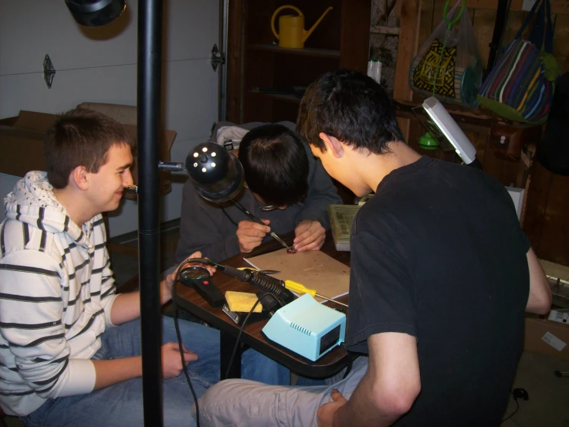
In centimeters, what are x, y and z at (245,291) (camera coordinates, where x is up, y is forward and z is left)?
(-22, 144, 11)

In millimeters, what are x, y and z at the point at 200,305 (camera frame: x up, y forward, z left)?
(-244, 1387, 224)

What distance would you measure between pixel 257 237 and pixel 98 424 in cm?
71

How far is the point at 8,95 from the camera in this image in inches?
109

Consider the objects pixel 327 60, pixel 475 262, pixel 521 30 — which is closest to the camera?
pixel 475 262

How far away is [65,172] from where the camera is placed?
137 cm

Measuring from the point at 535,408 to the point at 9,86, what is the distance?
2965 millimetres

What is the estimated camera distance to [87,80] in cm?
307

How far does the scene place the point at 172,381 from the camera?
1.47 metres

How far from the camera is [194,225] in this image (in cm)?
185

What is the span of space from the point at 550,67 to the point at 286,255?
4.98 ft

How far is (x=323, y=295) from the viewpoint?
55.8 inches

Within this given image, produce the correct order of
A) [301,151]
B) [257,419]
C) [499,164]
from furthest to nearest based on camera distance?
[499,164], [301,151], [257,419]

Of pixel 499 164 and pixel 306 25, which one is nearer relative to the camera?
pixel 499 164

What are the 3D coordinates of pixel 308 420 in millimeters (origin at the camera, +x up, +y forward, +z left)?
(-473, 1192, -55)

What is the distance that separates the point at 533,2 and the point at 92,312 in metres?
2.32

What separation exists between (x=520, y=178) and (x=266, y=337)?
1.88 meters

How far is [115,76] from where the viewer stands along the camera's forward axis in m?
3.19

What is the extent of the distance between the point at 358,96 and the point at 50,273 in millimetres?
830

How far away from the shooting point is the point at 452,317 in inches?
38.0

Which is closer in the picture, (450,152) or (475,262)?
(475,262)

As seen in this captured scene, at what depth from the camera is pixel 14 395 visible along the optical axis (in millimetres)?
1282

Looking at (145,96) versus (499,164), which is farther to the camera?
(499,164)
